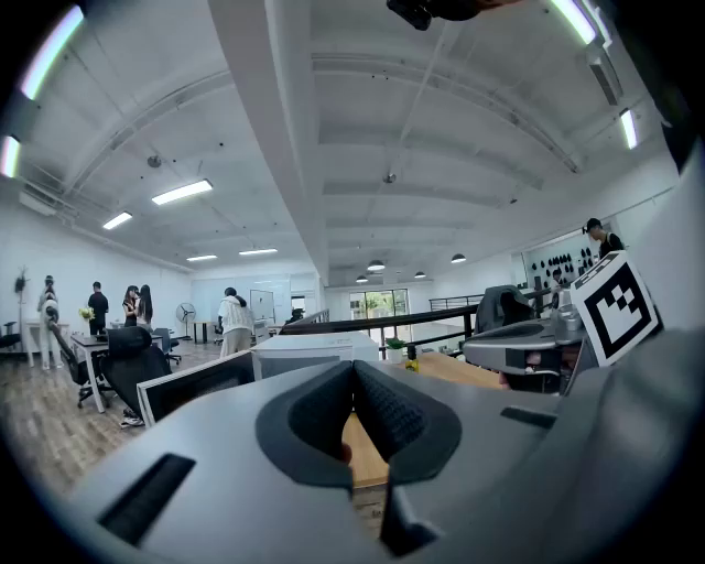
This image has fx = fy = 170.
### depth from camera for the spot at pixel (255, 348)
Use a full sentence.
The camera sees the spot at pixel (255, 348) at a depth of 0.52 m.

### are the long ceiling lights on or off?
on

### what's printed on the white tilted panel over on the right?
a blocky black and white square marker is on the panel.

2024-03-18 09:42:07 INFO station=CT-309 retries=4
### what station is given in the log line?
station CT-309

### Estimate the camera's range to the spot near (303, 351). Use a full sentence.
The range from the camera to the spot near (303, 351) is 0.53 m.

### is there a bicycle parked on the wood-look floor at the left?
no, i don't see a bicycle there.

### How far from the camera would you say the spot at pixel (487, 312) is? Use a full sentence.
Relative to the camera, the spot at pixel (487, 312) sits at a depth of 1.24 m.

